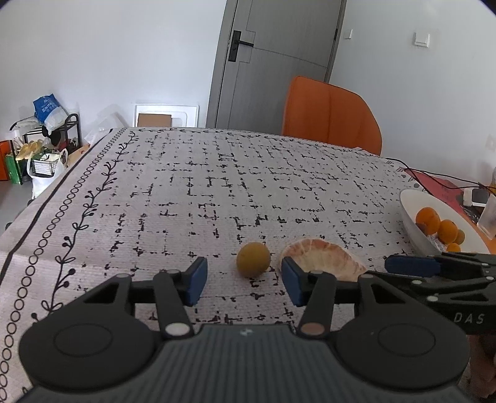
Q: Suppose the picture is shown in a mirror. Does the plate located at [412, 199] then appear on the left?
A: yes
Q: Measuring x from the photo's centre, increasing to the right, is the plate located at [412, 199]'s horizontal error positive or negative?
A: positive
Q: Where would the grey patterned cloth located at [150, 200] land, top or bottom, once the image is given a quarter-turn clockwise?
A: top
